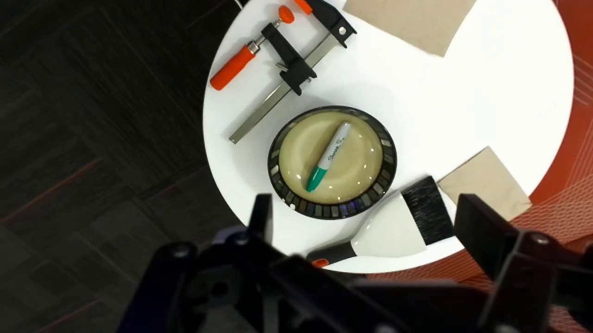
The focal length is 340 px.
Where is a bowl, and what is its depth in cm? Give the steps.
Location: (390, 162)
Edge pixels: (268, 170), (396, 155)
Size in the image = √((396 - 268)² + (170 - 155)²) = 129 px
Physical size ≈ 19.9 cm
Distance = focal length × physical size / size in the image = 340 × 19.9 / 129 = 52.4 cm
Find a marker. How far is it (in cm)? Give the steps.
Location: (329, 156)
Edge pixels: (307, 191), (348, 123)
Size in the image = √((348 - 307)² + (191 - 123)²) = 79 px
Physical size ≈ 12.8 cm
Distance = focal length × physical size / size in the image = 340 × 12.8 / 79 = 55.1 cm
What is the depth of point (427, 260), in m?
0.690
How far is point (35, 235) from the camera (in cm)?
151.7
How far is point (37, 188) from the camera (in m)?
1.405
